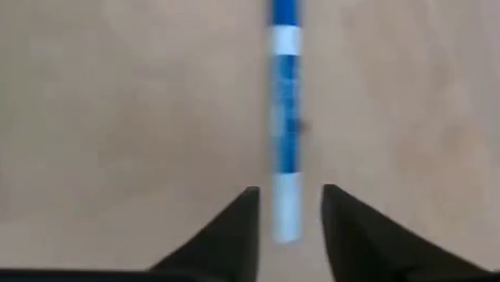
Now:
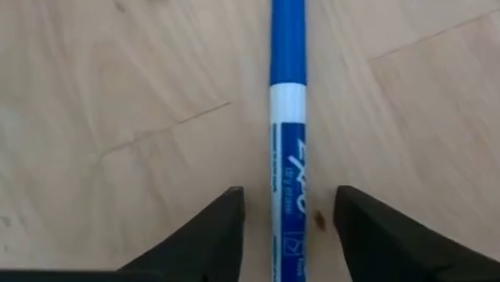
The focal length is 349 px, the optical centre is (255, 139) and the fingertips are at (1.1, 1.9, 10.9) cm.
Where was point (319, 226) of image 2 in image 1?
[310, 128]
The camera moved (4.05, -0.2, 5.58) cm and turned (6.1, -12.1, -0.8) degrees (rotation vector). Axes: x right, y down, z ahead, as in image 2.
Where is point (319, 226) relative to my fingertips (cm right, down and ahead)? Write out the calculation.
In image 1: (310, 128)
Lens distortion: small
Without the rotation = (310, 128) rotated by (-6.1, 12.1, 0.8) degrees = (390, 167)
Disparity in x = 390 − 319 = 71 px
Pixels from centre = 390 − 255 = 135 px
Depth = (focal length × move right − pixels from centre × move ahead) ÷ disparity = (349 × 4.05 − 135 × 5.58) ÷ 71 = (1413.45 − 753.3) ÷ 71 = 660.15 ÷ 71 = 9.3 cm
Right of the camera = (x − centre x) × depth ÷ focal length = (319 − 255) × 9.3 ÷ 349 = 1.7 cm
Down from the camera = (y − centre y) × depth ÷ focal length = (226 − 139) × 9.3 ÷ 349 = 2.3 cm
Offset = (right, down, depth) − fingertips = (1.7, 2.3, 9.3) − (1.1, 1.9, 10.9) = (0.6, 0.4, -1.6) cm
Would the fingertips close on that exact spot? yes
